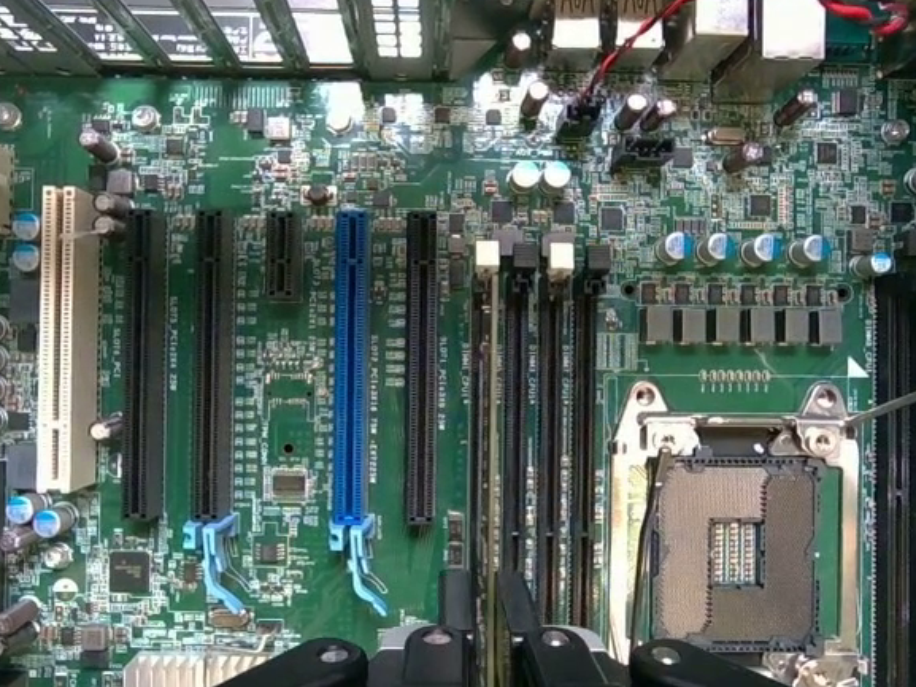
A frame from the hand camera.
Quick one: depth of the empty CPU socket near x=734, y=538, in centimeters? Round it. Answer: Roughly 19 centimeters from the viewpoint.
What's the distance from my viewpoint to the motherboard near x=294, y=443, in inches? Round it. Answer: That's 7 inches.
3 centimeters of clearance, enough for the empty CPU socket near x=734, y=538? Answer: No.
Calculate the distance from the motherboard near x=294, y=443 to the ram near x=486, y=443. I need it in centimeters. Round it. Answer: Around 6 centimeters.
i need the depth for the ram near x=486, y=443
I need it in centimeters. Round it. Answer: Somewhere near 19 centimeters.
